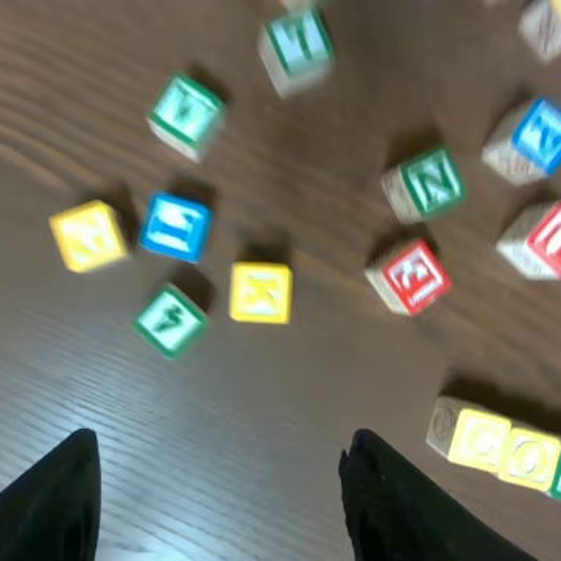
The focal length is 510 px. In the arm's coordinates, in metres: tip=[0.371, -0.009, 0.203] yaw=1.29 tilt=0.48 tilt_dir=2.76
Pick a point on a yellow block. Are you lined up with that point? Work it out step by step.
Yellow block: at (86, 226)
Going straight down, the gripper lands at: (198, 346)
Error right in the picture: about -0.060 m
Error up in the picture: about 0.066 m
Picture right, in the arm's axes = (cos(yaw), sin(yaw)) = (cos(1.29), sin(1.29)) = (0.277, 0.961)
Picture up, in the arm's axes = (-sin(yaw), cos(yaw)) = (-0.961, 0.277)
Move = error right * picture right + error up * picture up = -0.060 * (0.277, 0.961) + 0.066 * (-0.961, 0.277) = (-0.080, -0.039) m
New position = tip + move = (0.371, -0.009) + (-0.080, -0.039) = (0.291, -0.048) m
Length of the move = sqrt((-0.080)^2 + (-0.039)^2) = 0.089 m
Lined up (within 0.02 m)? 0.089 >= 0.02, so no
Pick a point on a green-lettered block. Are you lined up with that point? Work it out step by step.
Green-lettered block: at (173, 318)
Going straight down, the gripper lands at: (198, 346)
Error right in the picture: about -0.014 m
Error up in the picture: about 0.018 m
Picture right, in the arm's axes = (cos(yaw), sin(yaw)) = (cos(1.29), sin(1.29)) = (0.277, 0.961)
Picture up, in the arm's axes = (-sin(yaw), cos(yaw)) = (-0.961, 0.277)
Move = error right * picture right + error up * picture up = -0.014 * (0.277, 0.961) + 0.018 * (-0.961, 0.277) = (-0.021, -0.008) m
New position = tip + move = (0.371, -0.009) + (-0.021, -0.008) = (0.350, -0.017) m
Length of the move = sqrt((-0.021)^2 + (-0.008)^2) = 0.022 m
Lined up (within 0.02 m)? 0.022 >= 0.02, so no
